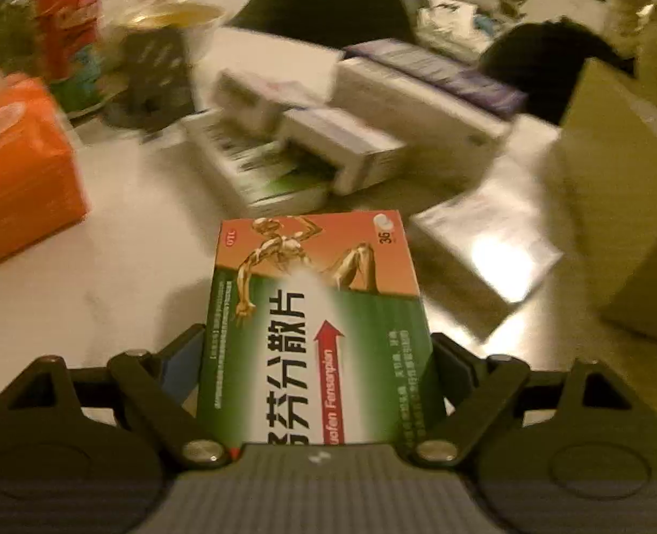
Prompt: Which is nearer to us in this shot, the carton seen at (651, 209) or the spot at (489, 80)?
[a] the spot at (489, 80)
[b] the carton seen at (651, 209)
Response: [b]

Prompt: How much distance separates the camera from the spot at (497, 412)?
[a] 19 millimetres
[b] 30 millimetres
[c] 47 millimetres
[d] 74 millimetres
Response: [d]

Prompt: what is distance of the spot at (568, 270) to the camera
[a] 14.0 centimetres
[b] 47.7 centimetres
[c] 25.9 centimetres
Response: [c]

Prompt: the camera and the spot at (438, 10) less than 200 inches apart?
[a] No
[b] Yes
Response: [b]

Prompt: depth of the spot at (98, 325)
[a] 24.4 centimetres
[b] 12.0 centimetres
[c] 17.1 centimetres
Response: [c]

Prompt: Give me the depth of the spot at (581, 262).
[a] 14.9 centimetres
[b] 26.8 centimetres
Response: [b]

